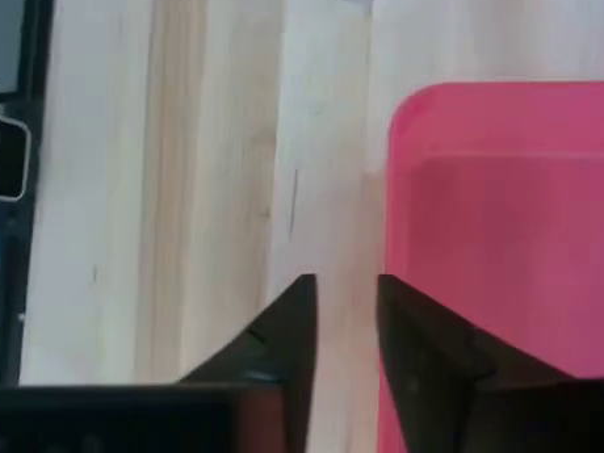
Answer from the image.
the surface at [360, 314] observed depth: 0.207 meters
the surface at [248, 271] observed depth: 0.220 meters
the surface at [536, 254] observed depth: 0.193 meters
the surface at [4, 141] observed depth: 0.225 meters
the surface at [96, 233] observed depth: 0.238 meters
